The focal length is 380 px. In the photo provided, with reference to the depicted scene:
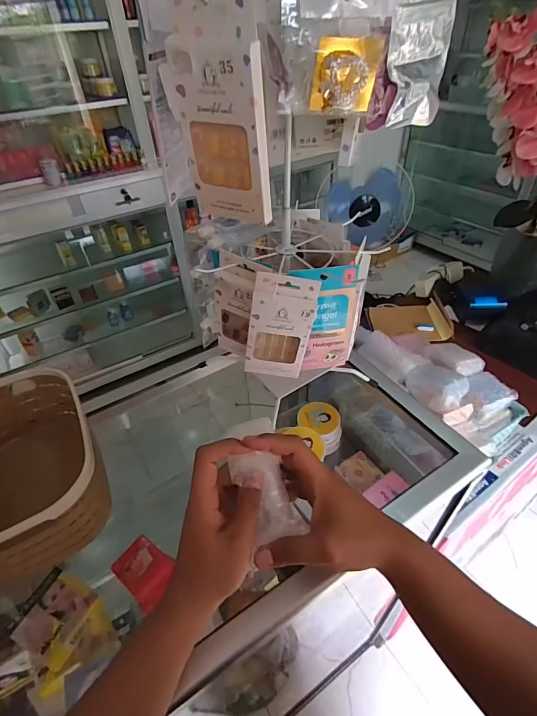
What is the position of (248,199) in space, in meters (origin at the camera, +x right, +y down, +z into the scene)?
(-0.016, -0.129, 0.310)

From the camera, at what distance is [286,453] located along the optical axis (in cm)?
33.7

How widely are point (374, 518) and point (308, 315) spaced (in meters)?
0.207

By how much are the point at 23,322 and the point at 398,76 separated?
73.24 inches

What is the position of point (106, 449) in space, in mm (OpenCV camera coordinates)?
(-680, 385, 1600)

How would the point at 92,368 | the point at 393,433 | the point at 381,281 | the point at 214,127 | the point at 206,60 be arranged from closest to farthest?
the point at 206,60 → the point at 214,127 → the point at 393,433 → the point at 92,368 → the point at 381,281

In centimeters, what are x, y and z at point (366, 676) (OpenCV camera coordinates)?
(29.2, 94.8, 113.6)

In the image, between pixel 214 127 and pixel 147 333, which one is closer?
pixel 214 127

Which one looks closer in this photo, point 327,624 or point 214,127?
point 214,127

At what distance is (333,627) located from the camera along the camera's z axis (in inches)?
44.02

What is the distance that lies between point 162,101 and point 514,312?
38.83 inches

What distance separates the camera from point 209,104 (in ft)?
0.889

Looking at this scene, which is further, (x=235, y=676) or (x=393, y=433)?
(x=235, y=676)

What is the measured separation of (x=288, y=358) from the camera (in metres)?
0.460

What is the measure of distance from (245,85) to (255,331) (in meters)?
0.232

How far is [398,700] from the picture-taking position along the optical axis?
1070 mm

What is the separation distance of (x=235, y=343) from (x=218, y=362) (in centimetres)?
13.7

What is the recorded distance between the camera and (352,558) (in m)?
0.312

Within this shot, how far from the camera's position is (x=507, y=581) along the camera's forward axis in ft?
4.330

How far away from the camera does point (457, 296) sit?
1.073 m

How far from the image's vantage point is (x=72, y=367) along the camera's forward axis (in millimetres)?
1870

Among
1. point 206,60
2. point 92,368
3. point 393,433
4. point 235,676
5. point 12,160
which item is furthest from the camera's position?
point 92,368

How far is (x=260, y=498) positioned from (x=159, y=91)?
0.350 m
